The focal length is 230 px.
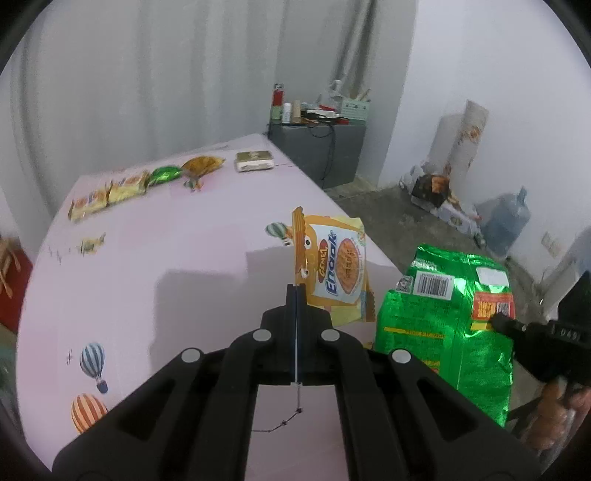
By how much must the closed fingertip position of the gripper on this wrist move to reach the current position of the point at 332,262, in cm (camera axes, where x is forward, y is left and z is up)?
(0.1, -2.1, 1.9)

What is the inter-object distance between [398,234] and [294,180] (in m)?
0.86

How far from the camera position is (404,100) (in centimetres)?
105.2

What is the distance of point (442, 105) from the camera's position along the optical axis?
120.4cm

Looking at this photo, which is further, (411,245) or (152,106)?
(411,245)

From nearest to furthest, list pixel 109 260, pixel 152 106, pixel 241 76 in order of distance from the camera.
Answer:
pixel 109 260 < pixel 152 106 < pixel 241 76

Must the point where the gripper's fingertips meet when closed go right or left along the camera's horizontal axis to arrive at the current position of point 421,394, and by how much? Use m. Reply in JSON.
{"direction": "right", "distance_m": 0.035}

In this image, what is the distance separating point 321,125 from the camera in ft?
3.39

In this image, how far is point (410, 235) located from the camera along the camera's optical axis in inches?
43.64

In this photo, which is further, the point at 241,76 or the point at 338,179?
the point at 338,179

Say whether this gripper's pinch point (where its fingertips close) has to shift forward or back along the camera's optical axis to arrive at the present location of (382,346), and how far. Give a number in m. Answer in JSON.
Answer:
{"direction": "forward", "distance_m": 0.043}

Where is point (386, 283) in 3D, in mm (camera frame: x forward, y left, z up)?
(267, -113, -59)

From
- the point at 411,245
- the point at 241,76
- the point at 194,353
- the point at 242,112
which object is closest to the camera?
the point at 194,353

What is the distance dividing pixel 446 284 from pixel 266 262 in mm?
204

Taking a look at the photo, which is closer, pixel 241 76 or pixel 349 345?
pixel 349 345

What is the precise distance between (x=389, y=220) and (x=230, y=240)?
42.29 inches

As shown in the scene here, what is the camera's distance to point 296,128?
3.177 ft

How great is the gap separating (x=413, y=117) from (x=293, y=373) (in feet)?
5.08

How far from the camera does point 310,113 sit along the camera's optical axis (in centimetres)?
108.8

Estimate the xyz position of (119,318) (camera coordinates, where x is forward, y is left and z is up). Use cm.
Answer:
(18.5, 20.0, -9.2)

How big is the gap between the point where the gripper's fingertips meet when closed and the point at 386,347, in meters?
0.11

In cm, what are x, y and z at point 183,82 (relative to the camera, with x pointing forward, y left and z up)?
(70.9, 48.1, 65.0)

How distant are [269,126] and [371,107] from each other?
679mm

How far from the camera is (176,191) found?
37.5cm

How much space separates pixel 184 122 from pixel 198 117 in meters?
0.07

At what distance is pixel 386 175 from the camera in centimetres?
141.0

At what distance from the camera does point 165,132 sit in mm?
817
